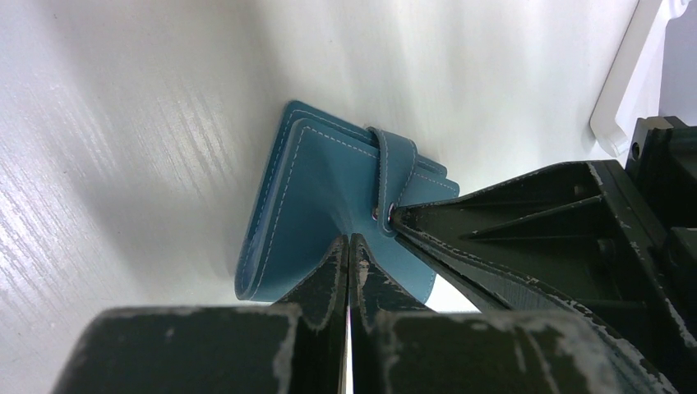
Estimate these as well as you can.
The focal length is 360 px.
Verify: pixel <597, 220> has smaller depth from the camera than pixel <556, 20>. Yes.
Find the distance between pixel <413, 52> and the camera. ~17.8 cm.
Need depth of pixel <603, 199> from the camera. ~11.4 cm.
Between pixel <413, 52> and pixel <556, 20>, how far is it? ~15.2 cm.
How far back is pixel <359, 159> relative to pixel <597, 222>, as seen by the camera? ~3.2 cm.
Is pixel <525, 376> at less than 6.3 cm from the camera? Yes.
